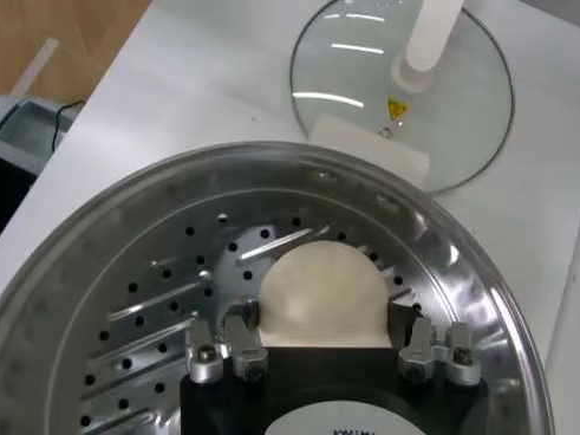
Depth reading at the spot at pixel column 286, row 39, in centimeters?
roughly 49.6 centimeters
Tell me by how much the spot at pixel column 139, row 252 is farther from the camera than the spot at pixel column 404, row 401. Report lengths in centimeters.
roughly 13.8 centimeters
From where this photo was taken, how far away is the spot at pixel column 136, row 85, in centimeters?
roughly 46.9 centimeters
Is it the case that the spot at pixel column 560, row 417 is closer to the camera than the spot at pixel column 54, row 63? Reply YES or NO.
YES
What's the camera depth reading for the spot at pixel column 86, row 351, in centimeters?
roughly 25.7 centimeters
